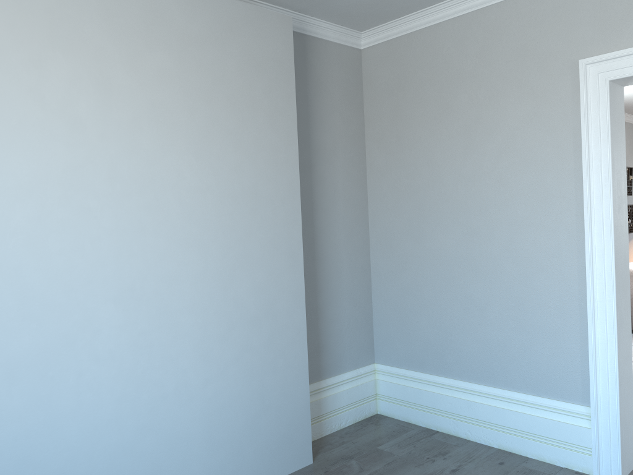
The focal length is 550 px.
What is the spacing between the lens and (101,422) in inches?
93.2

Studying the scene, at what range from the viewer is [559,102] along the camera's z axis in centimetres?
299

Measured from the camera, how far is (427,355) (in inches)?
146

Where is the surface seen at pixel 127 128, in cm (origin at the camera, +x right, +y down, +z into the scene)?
(-85, -47, 247)

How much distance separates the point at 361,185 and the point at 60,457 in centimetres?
255

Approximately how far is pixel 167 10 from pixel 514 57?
6.34 ft

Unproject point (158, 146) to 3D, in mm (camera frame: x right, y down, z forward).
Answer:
(-741, -408, 2571)

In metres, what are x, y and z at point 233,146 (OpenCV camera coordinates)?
(-0.43, -0.46, 2.87)

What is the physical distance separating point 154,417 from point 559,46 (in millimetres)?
2817

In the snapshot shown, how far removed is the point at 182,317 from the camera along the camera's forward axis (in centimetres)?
265

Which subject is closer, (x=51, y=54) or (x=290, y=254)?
(x=51, y=54)

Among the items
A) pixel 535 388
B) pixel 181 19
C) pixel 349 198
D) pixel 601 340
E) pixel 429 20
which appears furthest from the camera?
pixel 349 198

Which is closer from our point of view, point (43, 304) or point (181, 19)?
point (43, 304)

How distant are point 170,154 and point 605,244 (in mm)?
2247

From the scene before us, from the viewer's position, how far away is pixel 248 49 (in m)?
2.94

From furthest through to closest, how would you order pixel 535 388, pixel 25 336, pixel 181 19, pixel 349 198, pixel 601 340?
pixel 349 198, pixel 535 388, pixel 601 340, pixel 181 19, pixel 25 336

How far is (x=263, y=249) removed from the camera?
2991 millimetres

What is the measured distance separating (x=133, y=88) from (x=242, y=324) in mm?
1279

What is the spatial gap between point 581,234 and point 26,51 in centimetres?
278

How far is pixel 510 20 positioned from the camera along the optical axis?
125 inches

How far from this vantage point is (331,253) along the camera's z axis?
3.75 meters

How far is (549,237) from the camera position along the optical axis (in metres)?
3.07
